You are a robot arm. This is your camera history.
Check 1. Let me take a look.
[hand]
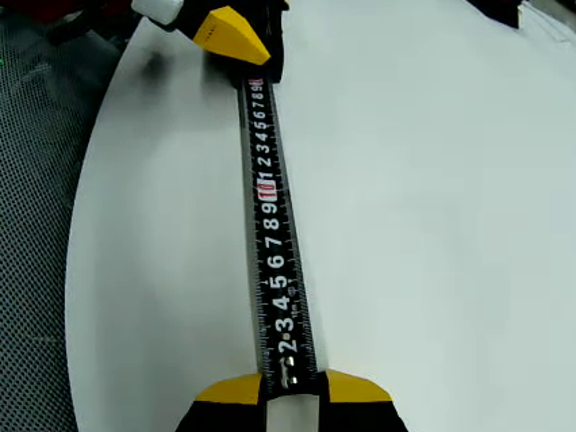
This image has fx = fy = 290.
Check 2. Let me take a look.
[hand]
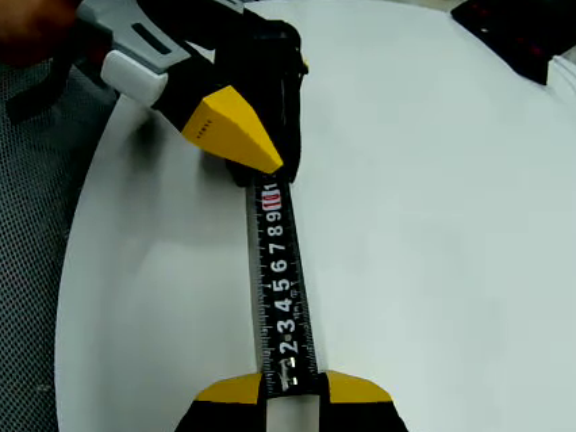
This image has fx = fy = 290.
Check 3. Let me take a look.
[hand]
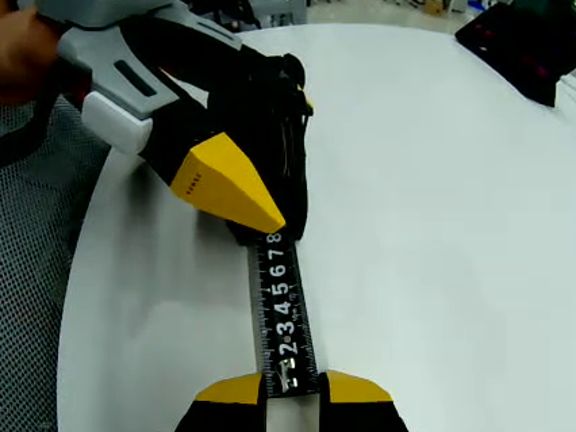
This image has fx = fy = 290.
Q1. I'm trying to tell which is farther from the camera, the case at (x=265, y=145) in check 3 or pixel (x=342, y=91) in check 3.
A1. pixel (x=342, y=91) in check 3

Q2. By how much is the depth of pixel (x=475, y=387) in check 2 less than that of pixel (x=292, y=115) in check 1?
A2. 7.7 centimeters

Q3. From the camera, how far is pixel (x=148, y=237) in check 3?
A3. about 17.7 centimeters

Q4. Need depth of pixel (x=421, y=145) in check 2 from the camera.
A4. about 19.2 centimeters

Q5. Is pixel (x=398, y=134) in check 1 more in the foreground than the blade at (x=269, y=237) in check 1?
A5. no

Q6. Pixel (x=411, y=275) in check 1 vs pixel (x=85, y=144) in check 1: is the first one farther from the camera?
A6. no

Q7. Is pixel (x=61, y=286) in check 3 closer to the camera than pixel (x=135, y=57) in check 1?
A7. yes

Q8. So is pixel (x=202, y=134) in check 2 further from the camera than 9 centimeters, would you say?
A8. yes

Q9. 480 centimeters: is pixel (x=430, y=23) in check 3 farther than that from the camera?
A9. no

